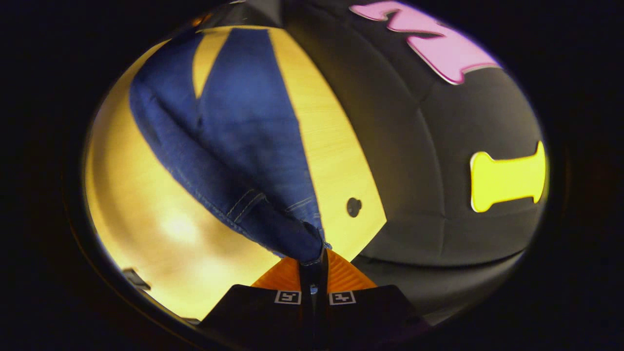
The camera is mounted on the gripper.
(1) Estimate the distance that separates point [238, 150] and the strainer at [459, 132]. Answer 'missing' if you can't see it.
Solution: missing
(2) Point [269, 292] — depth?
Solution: 6.1 centimetres
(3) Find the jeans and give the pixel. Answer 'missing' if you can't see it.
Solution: [243, 146]
